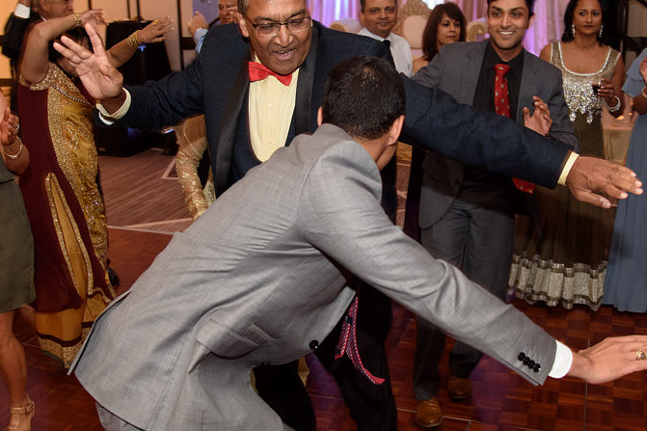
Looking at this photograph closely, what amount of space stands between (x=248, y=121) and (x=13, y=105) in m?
2.05

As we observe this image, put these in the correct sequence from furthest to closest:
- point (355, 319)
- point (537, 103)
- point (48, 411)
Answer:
point (48, 411)
point (537, 103)
point (355, 319)

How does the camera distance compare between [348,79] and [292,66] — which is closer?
[348,79]

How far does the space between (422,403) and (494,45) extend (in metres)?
1.43

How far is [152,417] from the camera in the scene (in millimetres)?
1449

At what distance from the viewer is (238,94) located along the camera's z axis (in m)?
2.18

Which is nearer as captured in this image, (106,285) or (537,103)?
(537,103)

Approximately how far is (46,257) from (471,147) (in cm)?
210

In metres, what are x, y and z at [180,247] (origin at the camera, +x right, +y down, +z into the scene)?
(-0.28, 0.06, 1.48)

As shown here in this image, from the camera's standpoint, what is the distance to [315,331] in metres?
1.62

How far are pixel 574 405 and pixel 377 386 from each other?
1222 mm

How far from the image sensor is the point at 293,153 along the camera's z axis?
1.45 metres

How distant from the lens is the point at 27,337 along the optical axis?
3.76 m

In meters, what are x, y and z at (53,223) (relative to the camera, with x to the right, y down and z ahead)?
(-1.19, 0.03, 3.27)

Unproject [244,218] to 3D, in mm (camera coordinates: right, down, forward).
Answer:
(-150, 5, 1410)

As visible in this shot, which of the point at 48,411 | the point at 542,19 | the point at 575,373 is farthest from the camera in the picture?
the point at 542,19

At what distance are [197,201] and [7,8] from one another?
892 cm

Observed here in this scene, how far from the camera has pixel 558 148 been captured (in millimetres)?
2016

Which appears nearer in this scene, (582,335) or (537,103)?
(537,103)

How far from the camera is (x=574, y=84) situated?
3913 mm

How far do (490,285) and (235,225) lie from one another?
1733mm

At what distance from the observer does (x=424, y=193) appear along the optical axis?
2909 mm

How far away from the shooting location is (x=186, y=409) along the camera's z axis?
1.45m
